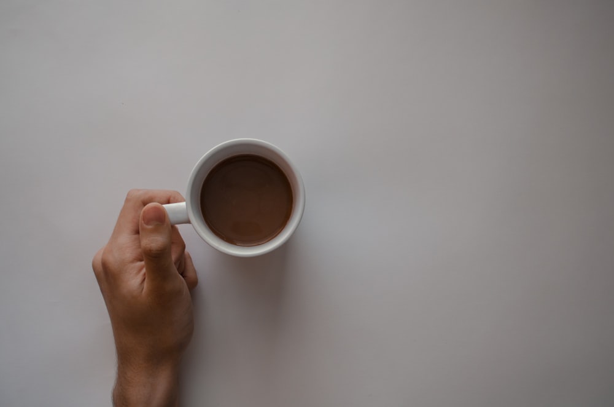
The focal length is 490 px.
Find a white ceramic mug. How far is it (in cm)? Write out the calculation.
Pixel: (199, 177)
Endpoints: (169, 216), (300, 177)
Apparent span = √((300 − 169)² + (216 − 177)²) = 137 px
True span ≈ 9.8 cm
Distance from the camera = focal length × true span ÷ apparent span = 490 × 9.8 ÷ 137 = 35.1 cm
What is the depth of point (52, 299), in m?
0.414
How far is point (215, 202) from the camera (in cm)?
38.1
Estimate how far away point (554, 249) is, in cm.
43.3
